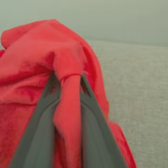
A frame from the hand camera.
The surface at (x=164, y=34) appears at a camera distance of 55.3cm.
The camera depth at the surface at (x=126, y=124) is 19.1cm.
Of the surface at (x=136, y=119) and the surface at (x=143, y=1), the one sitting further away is the surface at (x=143, y=1).
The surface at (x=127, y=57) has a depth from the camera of 26.4cm.
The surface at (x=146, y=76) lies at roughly 23.6cm from the camera.
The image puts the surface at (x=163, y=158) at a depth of 17.4cm.
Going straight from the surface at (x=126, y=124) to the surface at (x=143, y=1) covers 41.4cm.
